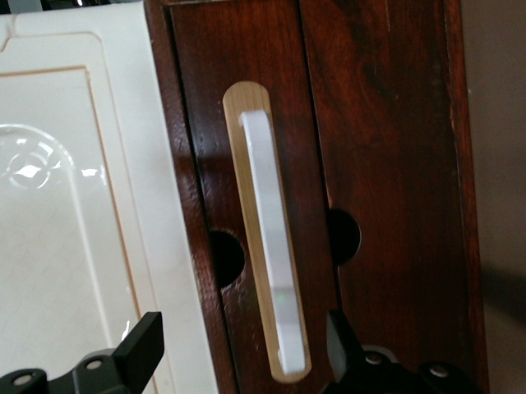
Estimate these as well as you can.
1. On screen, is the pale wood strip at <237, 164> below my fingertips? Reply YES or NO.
NO
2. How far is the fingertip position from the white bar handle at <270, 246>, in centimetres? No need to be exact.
4 cm
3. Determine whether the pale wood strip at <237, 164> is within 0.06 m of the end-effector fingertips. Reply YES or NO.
NO
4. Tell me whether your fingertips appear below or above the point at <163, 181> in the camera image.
below
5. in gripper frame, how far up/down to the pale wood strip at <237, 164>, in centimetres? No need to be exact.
up 7 cm
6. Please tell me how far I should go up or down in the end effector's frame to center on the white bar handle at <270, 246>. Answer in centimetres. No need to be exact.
up 2 cm
